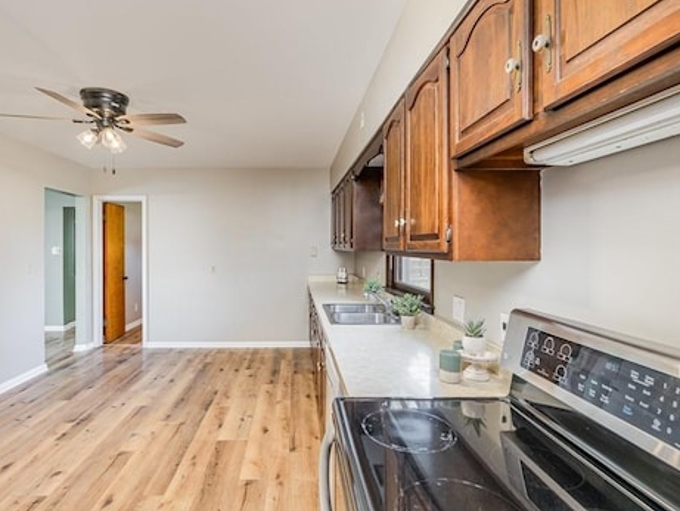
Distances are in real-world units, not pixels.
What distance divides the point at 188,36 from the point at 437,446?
2.11 metres

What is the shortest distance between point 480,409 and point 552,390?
23 centimetres

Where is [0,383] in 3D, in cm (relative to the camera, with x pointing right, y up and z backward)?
(-323, -121, -351)

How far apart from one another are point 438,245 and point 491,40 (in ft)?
1.95

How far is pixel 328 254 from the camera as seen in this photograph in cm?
543

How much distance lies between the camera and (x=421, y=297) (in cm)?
247

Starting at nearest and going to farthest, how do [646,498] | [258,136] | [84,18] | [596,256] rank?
[646,498] < [596,256] < [84,18] < [258,136]

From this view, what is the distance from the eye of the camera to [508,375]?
1534mm

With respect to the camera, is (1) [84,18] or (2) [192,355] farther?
(2) [192,355]

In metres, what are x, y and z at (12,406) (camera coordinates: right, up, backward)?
(-2.86, -1.32, -3.23)

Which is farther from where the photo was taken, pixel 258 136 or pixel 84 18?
pixel 258 136

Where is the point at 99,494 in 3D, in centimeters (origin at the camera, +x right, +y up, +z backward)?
(-136, -134, -214)

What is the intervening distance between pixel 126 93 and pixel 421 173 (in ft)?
7.28

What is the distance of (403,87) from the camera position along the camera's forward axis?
185 centimetres

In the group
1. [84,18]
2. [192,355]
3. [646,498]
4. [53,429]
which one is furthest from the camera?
[192,355]

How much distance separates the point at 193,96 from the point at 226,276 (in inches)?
118

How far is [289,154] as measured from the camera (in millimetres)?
4618

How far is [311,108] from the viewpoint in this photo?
3107 millimetres

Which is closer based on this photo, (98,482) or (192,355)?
(98,482)

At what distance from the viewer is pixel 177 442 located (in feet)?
9.05

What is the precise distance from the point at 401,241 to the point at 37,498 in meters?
2.41

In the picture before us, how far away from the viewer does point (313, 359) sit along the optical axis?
13.8ft

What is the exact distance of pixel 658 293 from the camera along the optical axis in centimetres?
96
